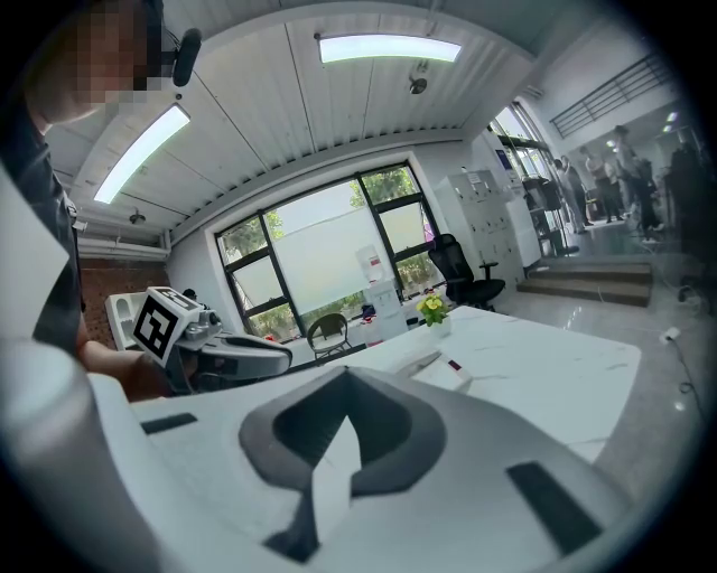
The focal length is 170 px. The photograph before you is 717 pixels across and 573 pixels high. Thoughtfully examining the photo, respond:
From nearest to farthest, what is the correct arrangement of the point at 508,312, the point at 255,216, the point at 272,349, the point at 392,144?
the point at 272,349, the point at 508,312, the point at 392,144, the point at 255,216

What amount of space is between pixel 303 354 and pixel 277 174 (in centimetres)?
266.2

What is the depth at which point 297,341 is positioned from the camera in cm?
247.9

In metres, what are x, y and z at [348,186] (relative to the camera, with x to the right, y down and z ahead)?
(-0.054, -1.620, 2.532)

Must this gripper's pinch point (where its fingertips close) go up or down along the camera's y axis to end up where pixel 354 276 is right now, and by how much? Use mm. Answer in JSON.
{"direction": "up", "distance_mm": 185}

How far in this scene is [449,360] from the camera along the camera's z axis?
1.106 feet

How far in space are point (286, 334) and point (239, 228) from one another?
197.3 cm

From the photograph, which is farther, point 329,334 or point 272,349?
point 329,334

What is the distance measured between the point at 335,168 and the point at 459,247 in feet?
6.761

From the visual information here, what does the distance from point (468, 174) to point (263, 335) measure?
4.037m

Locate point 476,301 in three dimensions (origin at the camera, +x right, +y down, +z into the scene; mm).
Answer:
(1236, 161, 1460)

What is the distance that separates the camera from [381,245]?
102.33 inches

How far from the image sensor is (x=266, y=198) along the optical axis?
7.268ft

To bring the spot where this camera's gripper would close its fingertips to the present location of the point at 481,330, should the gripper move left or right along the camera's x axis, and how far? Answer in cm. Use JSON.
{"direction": "right", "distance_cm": 44.8}

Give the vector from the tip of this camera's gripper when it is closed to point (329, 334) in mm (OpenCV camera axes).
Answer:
(-294, 604, 2116)

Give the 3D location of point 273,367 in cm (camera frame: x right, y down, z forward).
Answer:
(-9.0, 9.5, 17.3)

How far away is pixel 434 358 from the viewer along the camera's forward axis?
1.199ft

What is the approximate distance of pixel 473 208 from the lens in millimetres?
1867

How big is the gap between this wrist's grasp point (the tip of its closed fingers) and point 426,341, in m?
0.571

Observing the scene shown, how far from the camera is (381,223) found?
2543mm

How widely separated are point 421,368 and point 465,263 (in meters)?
2.032

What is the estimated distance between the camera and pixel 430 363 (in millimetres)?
361

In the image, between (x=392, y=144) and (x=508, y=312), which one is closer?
(x=508, y=312)

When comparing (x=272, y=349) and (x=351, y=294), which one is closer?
(x=272, y=349)

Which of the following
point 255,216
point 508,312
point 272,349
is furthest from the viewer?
point 255,216

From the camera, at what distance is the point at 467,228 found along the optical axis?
190.0cm

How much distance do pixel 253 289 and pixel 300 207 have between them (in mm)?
1551
